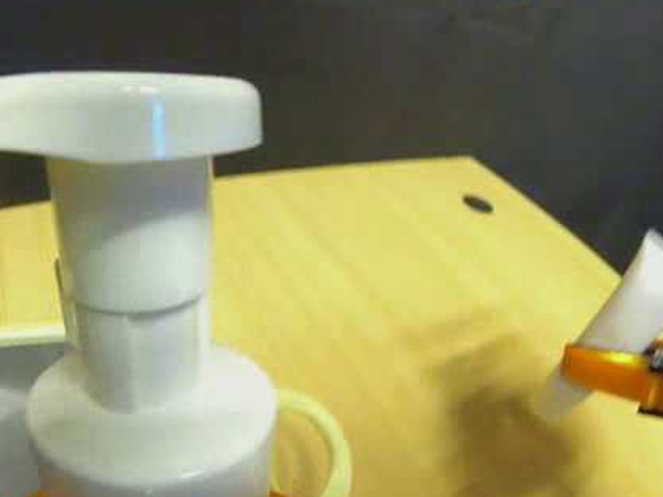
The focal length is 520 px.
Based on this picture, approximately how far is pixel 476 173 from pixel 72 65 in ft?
2.606

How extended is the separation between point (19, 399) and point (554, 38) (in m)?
1.049

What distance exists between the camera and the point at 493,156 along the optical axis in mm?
1019

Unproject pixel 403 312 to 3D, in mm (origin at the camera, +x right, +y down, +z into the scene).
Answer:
(86, 81, 591)

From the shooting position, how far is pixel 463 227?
2.626ft

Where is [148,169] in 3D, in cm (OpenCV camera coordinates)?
(-2.4, -1.3, 6.5)

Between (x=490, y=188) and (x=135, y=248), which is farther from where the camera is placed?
(x=490, y=188)

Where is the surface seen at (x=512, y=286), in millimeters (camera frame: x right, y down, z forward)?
(265, 55, 703)

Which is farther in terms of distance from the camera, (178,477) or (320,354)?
(320,354)

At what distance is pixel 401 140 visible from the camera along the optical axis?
0.822 metres

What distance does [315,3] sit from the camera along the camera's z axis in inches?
21.05

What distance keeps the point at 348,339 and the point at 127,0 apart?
0.448 metres

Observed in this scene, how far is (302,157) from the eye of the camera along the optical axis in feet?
2.420

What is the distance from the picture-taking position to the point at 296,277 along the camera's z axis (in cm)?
58.9

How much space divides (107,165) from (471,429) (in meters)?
0.489

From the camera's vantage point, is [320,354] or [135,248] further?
[320,354]

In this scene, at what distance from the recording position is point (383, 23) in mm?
610

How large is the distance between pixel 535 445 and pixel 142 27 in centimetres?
62.4

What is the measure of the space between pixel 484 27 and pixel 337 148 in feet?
1.096

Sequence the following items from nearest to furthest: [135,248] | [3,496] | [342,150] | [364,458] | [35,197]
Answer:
[135,248]
[3,496]
[364,458]
[35,197]
[342,150]

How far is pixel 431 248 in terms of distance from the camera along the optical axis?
0.721m

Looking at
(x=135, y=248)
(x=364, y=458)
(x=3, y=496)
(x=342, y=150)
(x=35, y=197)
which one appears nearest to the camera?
(x=135, y=248)

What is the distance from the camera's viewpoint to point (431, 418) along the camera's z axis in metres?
0.468
